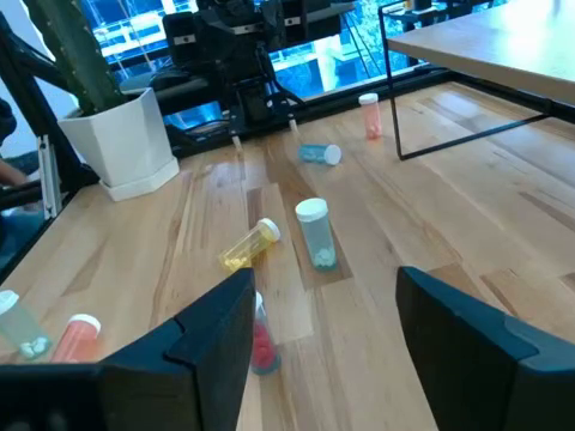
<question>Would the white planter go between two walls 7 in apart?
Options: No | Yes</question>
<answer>Yes</answer>
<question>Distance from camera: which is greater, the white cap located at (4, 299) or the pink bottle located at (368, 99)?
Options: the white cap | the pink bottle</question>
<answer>the pink bottle</answer>
